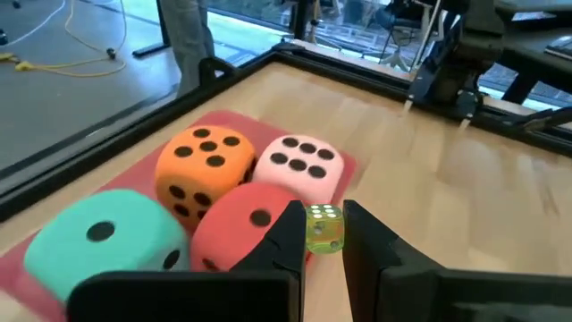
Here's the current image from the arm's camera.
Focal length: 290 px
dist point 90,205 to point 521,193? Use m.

0.509 metres

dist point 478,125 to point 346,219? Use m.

0.559 metres

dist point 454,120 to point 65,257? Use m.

0.597 metres

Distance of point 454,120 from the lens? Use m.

0.542 metres

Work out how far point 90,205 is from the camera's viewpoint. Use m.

0.196 metres

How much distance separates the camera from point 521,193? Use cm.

40.4 centimetres

